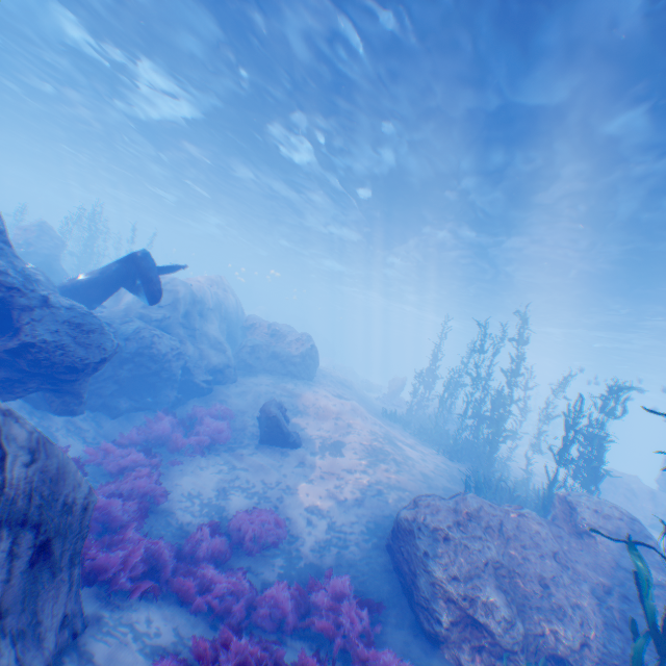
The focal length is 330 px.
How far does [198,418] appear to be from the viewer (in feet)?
44.5

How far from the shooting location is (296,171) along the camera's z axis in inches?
803

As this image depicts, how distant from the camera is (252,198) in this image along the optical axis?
27516 mm

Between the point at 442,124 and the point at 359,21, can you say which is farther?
the point at 442,124

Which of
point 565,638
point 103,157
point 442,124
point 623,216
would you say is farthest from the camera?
point 103,157

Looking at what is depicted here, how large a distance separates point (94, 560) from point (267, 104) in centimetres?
1714

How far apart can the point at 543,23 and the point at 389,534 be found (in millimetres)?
13755

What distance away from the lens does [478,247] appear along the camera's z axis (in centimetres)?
2209

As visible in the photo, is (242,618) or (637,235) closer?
(242,618)

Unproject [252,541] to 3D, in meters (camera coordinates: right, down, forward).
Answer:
(-2.08, 5.37, 8.57)

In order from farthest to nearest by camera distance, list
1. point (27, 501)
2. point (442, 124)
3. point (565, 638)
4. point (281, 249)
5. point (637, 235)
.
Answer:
point (281, 249)
point (637, 235)
point (442, 124)
point (565, 638)
point (27, 501)

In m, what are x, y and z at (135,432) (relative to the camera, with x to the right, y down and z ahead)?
(-6.89, 3.47, 11.64)

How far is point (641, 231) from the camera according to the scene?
1492 cm

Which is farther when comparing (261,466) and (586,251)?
(586,251)

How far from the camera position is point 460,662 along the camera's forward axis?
6.17m

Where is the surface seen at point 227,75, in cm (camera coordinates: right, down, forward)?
(-449, -1095, 1416)

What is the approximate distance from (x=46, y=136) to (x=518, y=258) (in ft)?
134

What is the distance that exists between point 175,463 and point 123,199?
46.1m

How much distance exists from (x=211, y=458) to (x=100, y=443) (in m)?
3.55

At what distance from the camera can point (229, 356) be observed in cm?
1786

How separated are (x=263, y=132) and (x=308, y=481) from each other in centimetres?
1695

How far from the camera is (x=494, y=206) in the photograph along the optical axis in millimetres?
16891

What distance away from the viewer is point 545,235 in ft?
58.9
